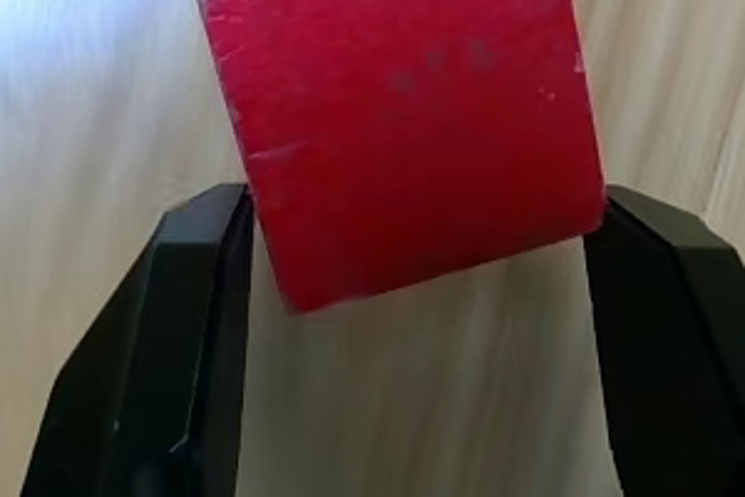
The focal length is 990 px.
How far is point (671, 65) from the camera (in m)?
0.169
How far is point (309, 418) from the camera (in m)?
0.168
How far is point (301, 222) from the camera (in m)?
0.113
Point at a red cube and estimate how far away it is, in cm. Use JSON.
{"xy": [408, 95], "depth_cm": 11.1}
